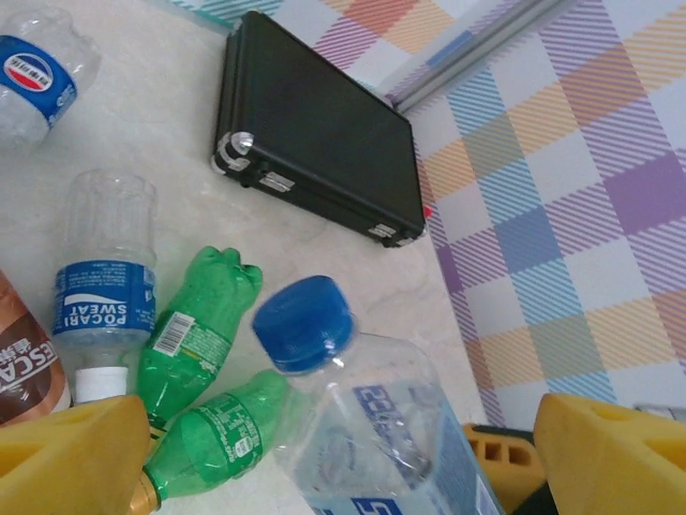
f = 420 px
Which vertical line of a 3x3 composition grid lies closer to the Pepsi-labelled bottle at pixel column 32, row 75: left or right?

Left

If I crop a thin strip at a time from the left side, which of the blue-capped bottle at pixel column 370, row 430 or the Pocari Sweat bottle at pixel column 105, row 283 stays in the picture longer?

The blue-capped bottle

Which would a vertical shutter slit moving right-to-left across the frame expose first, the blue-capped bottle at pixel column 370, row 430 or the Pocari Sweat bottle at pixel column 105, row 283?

The blue-capped bottle

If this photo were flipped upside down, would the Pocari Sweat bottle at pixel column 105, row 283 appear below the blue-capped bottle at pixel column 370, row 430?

Yes

